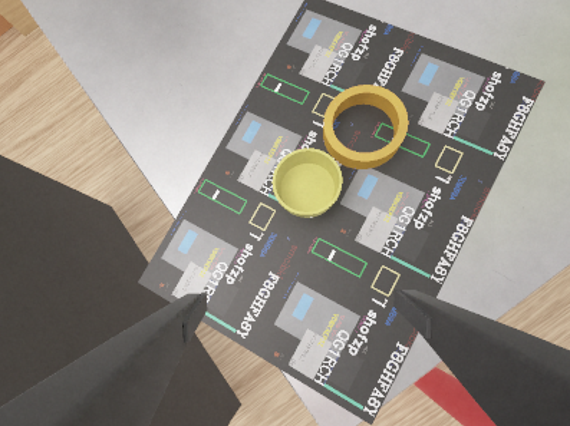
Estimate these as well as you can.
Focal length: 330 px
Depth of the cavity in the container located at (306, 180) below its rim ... 1.1 in
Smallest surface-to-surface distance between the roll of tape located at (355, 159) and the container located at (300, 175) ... 0.5 in
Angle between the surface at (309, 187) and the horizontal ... 0°
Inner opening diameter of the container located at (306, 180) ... 2.9 in
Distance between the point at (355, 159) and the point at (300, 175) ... 2.6 in
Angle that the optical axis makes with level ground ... 75°
